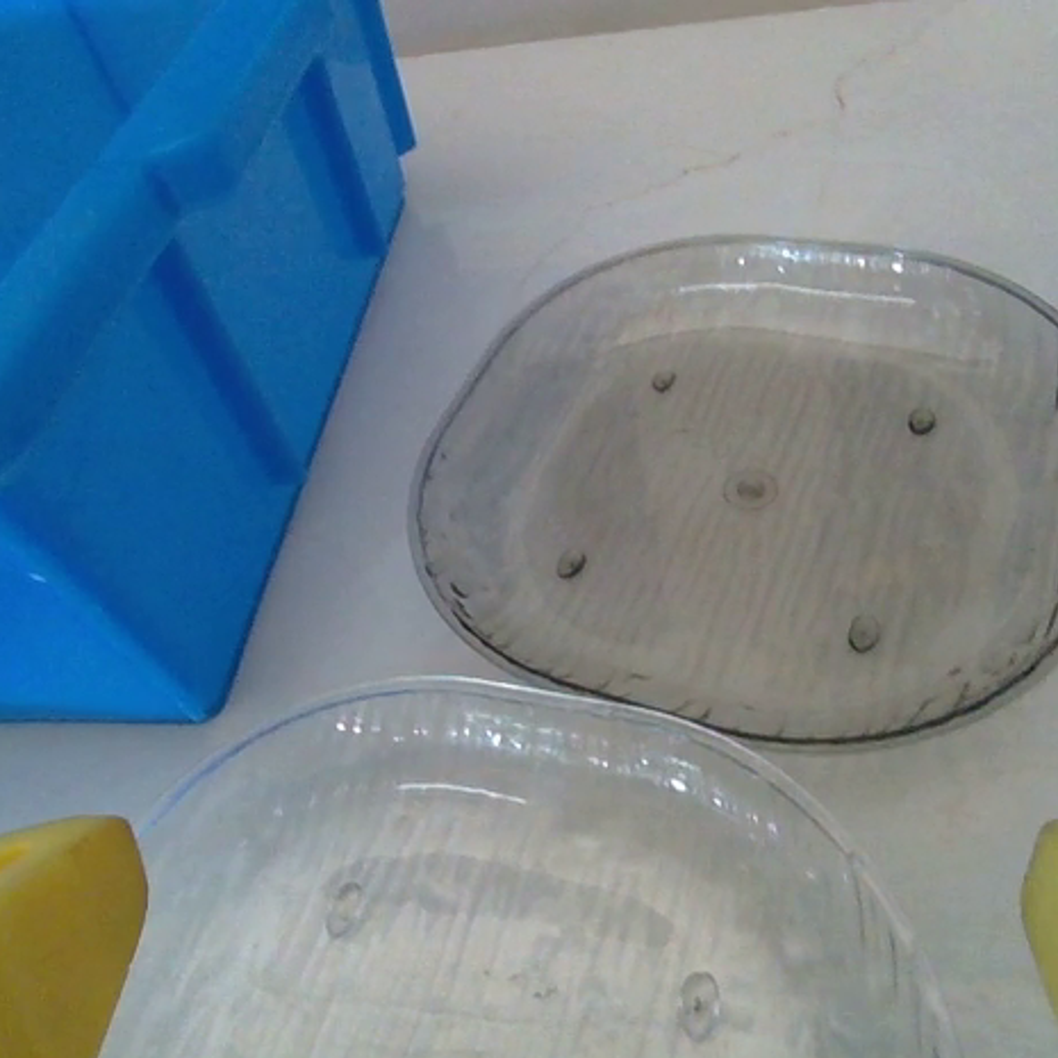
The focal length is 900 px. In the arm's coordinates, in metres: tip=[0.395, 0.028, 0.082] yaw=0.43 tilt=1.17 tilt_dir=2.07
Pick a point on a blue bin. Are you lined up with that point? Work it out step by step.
Blue bin: pixel (124, 205)
Spot straight below the gripper: (647, 1016)
Error right in the image ≈ -0.076 m
Error up in the image ≈ 0.108 m
Image right, in the arm's axes = (cos(yaw), sin(yaw)) = (cos(0.43), sin(0.43)) = (0.909, 0.417)
Image up, in the arm's axes = (-sin(yaw), cos(yaw)) = (-0.417, 0.909)
Move = error right × image right + error up × image up = -0.076 × (0.909, 0.417) + 0.108 × (-0.417, 0.909) = (-0.114, 0.066) m
New position = tip + move = (0.395, 0.028) + (-0.114, 0.066) = (0.281, 0.094) m
Length of the move = √((-0.114)² + 0.066²) = 0.132 m
Lined up (within 0.02 m)? 0.132 ≥ 0.02, so no
